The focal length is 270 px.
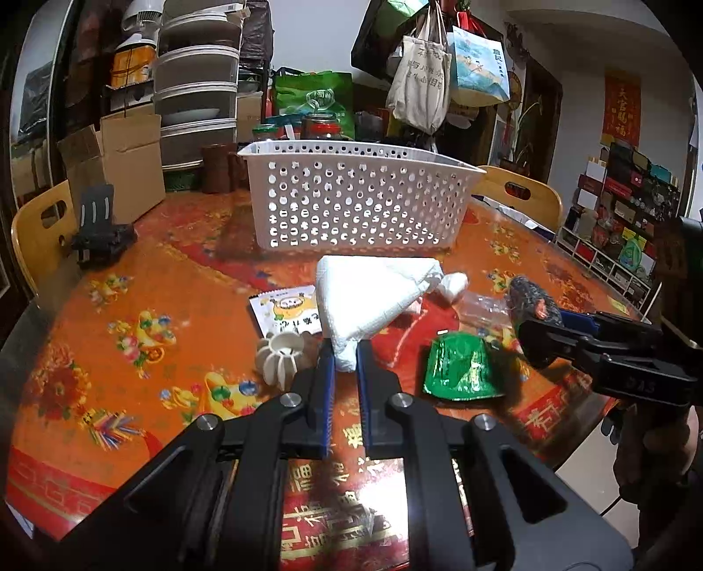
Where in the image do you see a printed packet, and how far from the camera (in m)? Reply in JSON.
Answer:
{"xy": [286, 312], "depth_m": 0.217}

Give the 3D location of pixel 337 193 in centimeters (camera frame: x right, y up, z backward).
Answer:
(-0.6, 9.0, -27.9)

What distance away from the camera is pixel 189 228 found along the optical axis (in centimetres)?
37.8

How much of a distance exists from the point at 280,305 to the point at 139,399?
0.459ft

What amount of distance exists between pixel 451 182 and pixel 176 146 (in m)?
0.625

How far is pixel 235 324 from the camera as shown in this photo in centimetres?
21.3

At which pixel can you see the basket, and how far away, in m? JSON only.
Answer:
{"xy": [352, 198], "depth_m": 0.282}

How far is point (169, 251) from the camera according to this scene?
1.010 ft

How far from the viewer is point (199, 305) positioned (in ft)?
0.746

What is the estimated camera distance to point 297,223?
0.290 meters

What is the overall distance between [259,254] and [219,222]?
14.3cm

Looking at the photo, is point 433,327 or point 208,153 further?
point 208,153

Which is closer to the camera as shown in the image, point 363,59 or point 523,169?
point 363,59

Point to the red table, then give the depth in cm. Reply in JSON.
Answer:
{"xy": [132, 286], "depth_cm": 23.8}

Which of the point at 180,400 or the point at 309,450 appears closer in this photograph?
the point at 309,450

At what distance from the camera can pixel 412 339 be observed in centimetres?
21.7

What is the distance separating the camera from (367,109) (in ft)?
4.257

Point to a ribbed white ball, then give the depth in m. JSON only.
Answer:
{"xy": [281, 356], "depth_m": 0.150}

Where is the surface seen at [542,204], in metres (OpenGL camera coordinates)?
(0.669, 0.247, -0.705)

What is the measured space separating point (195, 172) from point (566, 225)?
11.339 feet

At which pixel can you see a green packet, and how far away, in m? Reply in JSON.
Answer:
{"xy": [462, 369], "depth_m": 0.172}

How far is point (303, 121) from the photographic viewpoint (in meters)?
0.717
